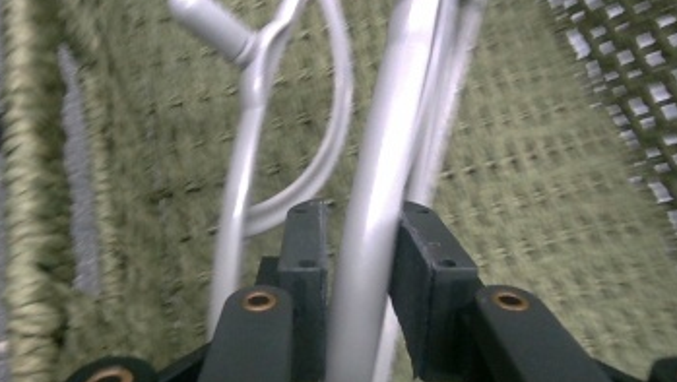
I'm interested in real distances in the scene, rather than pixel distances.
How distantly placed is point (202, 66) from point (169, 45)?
2.4cm

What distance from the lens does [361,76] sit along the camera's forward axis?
23.4 cm

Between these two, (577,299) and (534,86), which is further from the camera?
(534,86)

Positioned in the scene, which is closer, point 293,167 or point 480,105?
point 293,167

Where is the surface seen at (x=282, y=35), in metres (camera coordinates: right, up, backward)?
(-0.019, 0.053, -0.145)

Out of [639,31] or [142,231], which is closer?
[142,231]

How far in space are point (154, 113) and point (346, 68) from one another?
0.354ft

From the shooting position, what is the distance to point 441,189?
8.50 inches

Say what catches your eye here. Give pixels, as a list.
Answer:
- pale hanger [379, 214]

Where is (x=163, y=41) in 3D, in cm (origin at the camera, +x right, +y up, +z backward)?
(-9.8, 8.4, -23.3)

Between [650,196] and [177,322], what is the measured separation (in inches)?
9.65

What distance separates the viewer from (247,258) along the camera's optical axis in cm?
19.7

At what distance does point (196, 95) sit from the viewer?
0.224 meters

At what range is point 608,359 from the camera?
194 mm

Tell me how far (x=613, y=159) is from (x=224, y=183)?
8.14 inches

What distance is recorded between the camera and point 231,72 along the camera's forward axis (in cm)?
23.0

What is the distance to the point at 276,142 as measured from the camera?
216mm

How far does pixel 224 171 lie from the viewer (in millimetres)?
211
